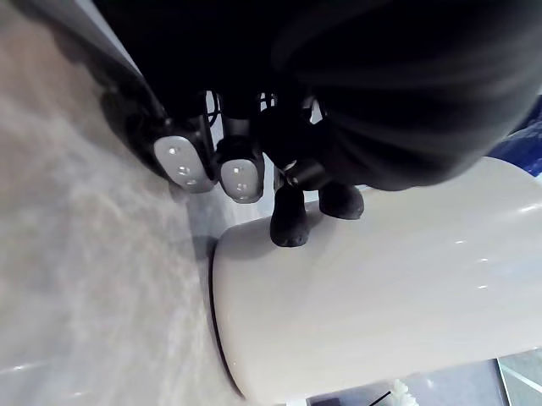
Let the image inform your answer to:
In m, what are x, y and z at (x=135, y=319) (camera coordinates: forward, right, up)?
(0.054, -0.030, -0.023)

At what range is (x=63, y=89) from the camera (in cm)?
4.7

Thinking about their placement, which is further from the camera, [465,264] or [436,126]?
[465,264]

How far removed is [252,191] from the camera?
105 mm

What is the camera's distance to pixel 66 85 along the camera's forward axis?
4.8cm

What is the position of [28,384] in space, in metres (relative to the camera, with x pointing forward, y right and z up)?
(0.032, -0.032, -0.022)

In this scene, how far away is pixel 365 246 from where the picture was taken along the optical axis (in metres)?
0.098

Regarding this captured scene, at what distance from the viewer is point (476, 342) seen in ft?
0.292

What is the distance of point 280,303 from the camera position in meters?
0.093

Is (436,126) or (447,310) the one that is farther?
(447,310)

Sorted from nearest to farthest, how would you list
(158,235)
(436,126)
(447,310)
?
(436,126)
(158,235)
(447,310)

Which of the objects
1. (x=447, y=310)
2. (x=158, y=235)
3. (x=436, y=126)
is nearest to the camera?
(x=436, y=126)

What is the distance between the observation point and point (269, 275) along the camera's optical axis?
9.5 cm

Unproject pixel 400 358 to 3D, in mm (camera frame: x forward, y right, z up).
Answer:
(91, 44, -52)

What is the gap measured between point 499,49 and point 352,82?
22 millimetres

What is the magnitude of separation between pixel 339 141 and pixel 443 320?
7.5 cm

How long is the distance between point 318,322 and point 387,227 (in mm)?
45

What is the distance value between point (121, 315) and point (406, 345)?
0.294ft

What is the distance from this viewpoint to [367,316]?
89mm

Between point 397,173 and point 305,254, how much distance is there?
0.161 feet

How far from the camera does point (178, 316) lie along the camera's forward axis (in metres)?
0.070

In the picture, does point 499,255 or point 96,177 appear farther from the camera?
point 499,255
